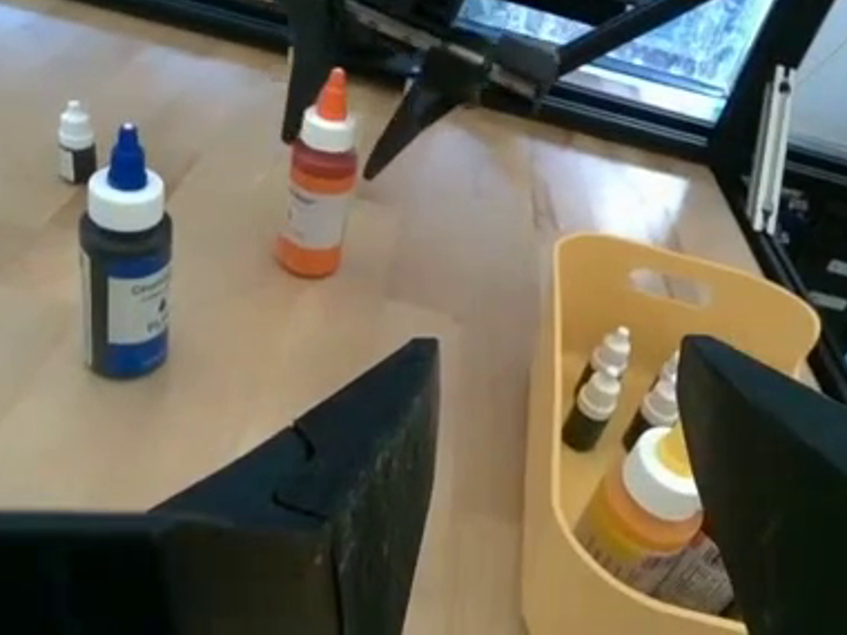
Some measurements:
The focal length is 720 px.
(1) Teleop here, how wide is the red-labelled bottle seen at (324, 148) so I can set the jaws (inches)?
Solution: 1.3 in
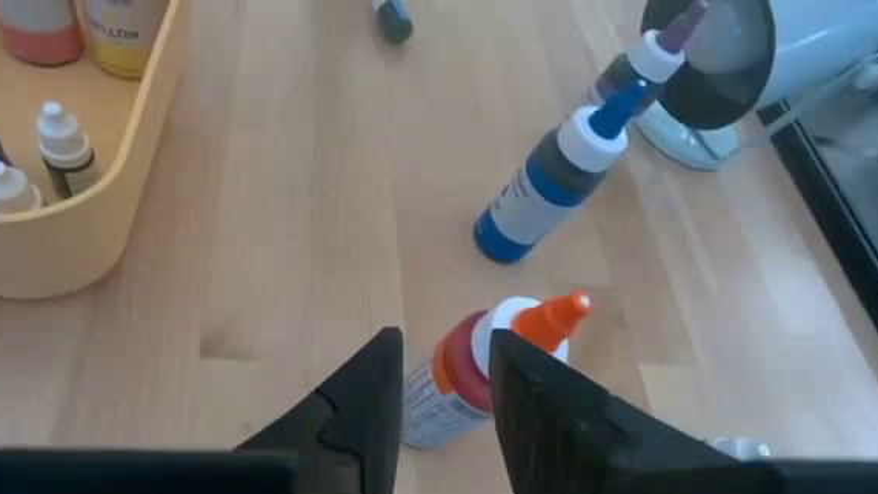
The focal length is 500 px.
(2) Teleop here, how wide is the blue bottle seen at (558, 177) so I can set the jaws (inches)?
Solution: 1.3 in
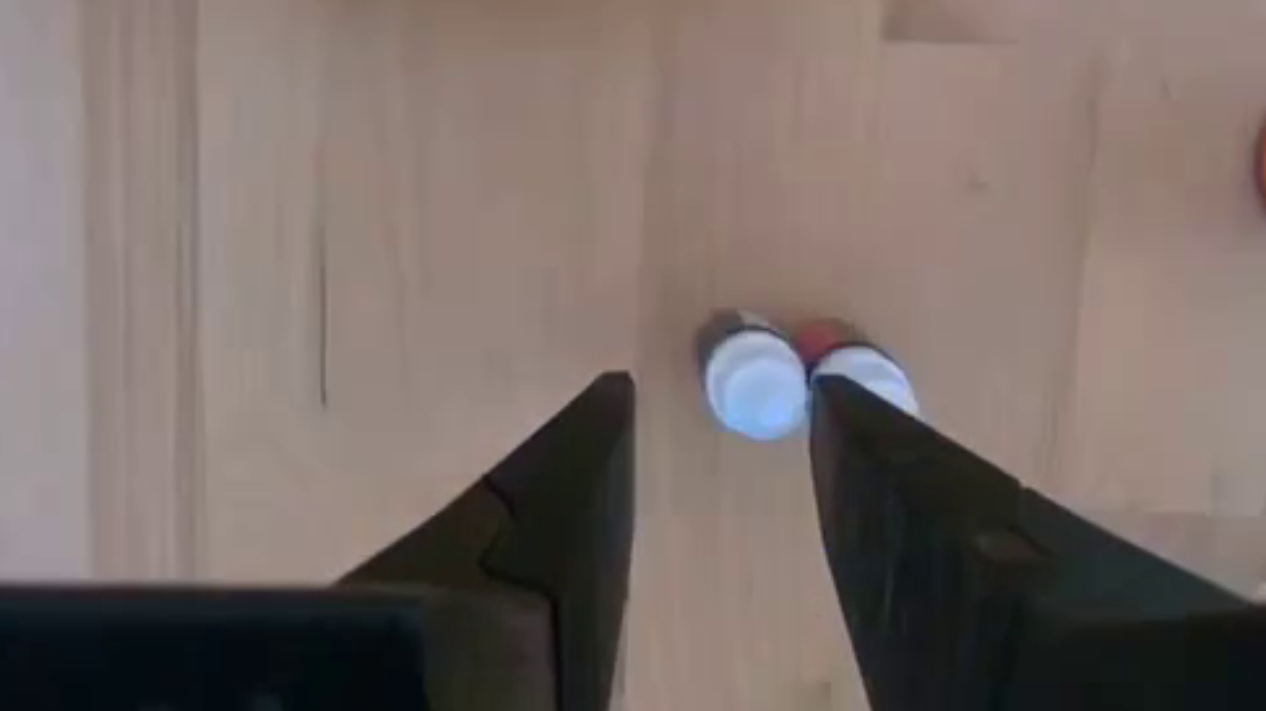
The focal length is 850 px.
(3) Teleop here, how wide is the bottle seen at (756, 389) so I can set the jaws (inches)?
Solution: 0.7 in
